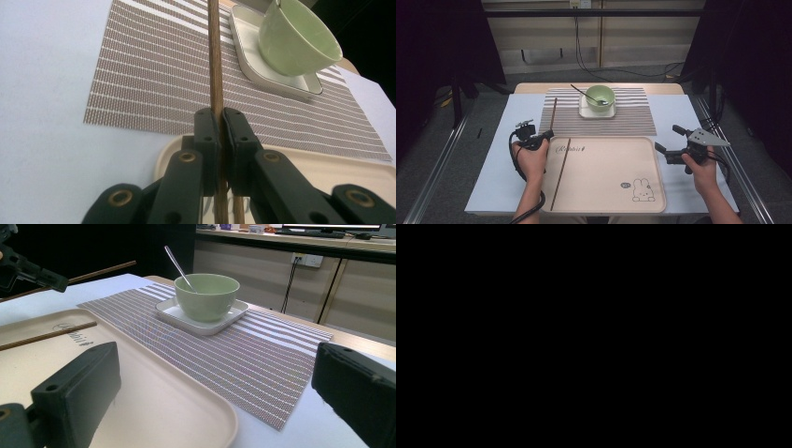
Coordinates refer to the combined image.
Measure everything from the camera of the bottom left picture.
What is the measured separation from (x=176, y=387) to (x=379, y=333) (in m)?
1.518

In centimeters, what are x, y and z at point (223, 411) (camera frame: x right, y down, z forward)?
(2.6, 7.7, 20.7)

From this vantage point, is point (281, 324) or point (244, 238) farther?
point (244, 238)

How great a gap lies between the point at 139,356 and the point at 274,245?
111.0cm

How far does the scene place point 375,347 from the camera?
360 mm

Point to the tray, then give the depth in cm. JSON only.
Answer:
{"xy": [139, 402], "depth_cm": 21.8}

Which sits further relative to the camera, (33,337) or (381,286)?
(381,286)

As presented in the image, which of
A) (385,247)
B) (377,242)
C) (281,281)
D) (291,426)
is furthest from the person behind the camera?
(281,281)

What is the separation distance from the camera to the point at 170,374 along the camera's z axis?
0.254 meters

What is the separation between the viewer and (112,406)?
0.695ft

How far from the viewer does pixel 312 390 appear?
24.3 centimetres

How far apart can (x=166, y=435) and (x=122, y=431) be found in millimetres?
42

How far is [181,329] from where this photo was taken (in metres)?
0.360

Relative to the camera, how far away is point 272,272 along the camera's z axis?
4.669ft

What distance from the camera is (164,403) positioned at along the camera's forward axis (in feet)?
0.716

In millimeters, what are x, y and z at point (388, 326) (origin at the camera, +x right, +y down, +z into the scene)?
(1126, -53, 1207)

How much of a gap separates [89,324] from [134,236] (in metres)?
0.835

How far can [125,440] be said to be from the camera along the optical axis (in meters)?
0.182
